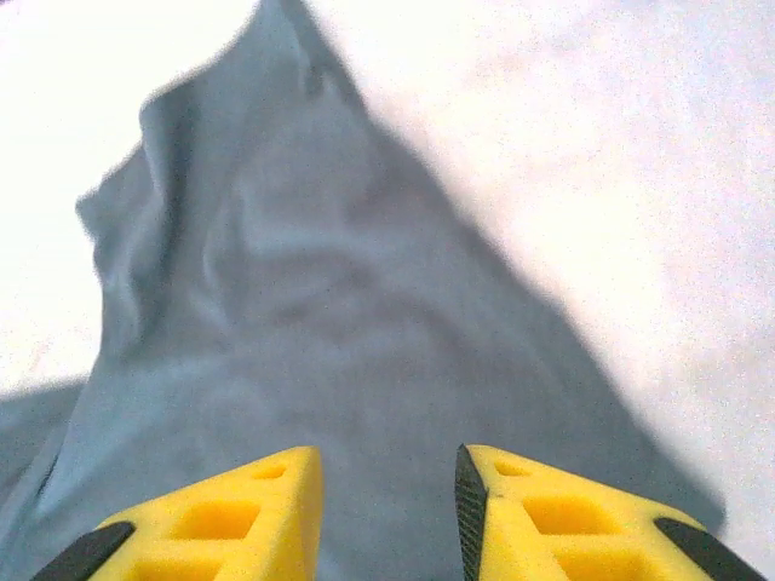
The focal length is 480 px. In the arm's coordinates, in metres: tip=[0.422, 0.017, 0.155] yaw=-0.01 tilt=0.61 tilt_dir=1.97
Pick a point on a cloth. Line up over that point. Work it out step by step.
Cloth: pixel (299, 291)
Spot straight below the gripper: (467, 391)
Gap right in the picture ≈ -0.088 m
Gap up in the picture ≈ 0.051 m
Picture right, in the arm's axes = (cos(yaw), sin(yaw)) = (cos(-0.01), sin(-0.01)) = (1.000, -0.010)
Picture up, in the arm's axes = (-sin(yaw), cos(yaw)) = (0.010, 1.000)
Move = gap right × picture right + gap up × picture up = -0.088 × (1.000, -0.010) + 0.051 × (0.010, 1.000) = (-0.087, 0.052) m
Target = tip + move = (0.422, 0.017) + (-0.087, 0.052) = (0.335, 0.069) m
Length of the move = √((-0.087)² + 0.052²) = 0.101 m
Lined up before the move (within 0.02 m)? 0.101 ≥ 0.02, so no
